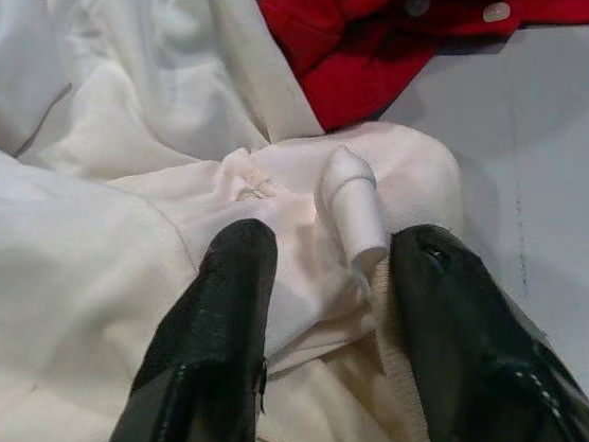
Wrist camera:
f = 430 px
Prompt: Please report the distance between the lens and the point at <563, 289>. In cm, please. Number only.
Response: 13.1

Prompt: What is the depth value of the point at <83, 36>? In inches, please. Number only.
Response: 7.2

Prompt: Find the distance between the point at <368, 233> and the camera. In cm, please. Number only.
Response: 9.4

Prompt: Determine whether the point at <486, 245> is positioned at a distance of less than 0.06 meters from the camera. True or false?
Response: false

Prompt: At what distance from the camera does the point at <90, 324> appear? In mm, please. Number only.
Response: 108

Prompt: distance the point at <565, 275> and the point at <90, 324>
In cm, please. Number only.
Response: 14.0

